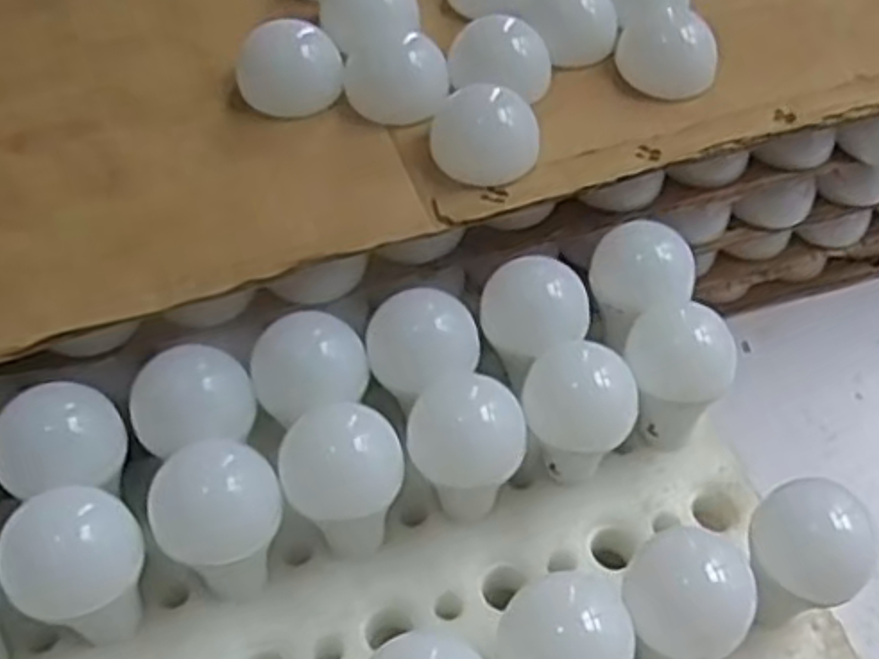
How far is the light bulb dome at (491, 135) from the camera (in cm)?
60.8
